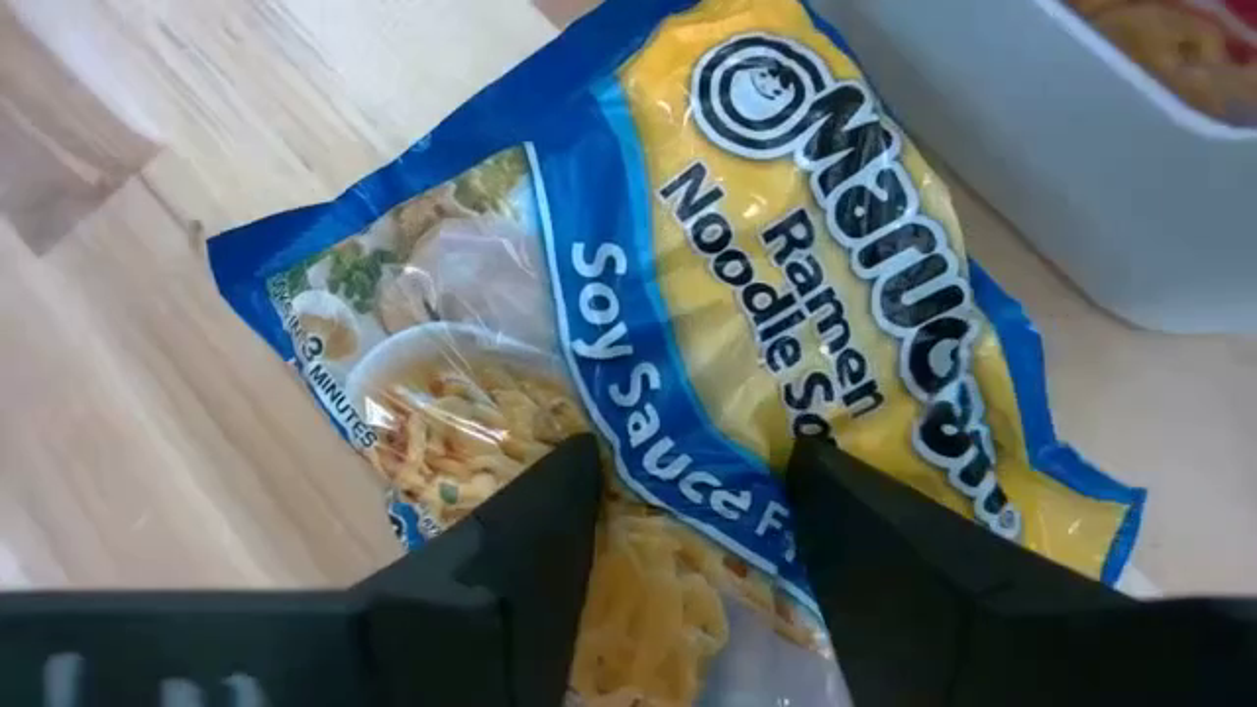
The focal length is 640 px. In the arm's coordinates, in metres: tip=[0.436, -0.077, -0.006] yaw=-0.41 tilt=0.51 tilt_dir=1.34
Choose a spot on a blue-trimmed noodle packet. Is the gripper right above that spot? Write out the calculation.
Blue-trimmed noodle packet: at (668, 374)
Going straight down, the gripper lands at: (696, 463)
Error right in the image: about -0.003 m
Error up in the image: about 0.013 m
Image right, in the arm's axes = (cos(yaw), sin(yaw)) = (cos(-0.41), sin(-0.41)) = (0.917, -0.399)
Image up, in the arm's axes = (-sin(yaw), cos(yaw)) = (0.399, 0.917)
Move = error right * image right + error up * image up = -0.003 * (0.917, -0.399) + 0.013 * (0.399, 0.917) = (0.002, 0.013) m
New position = tip + move = (0.436, -0.077) + (0.002, 0.013) = (0.438, -0.064) m
Distance to move = sqrt(0.002^2 + 0.013^2) = 0.013 m
Lined up (within 0.02 m)? 0.013 < 0.02, so yes
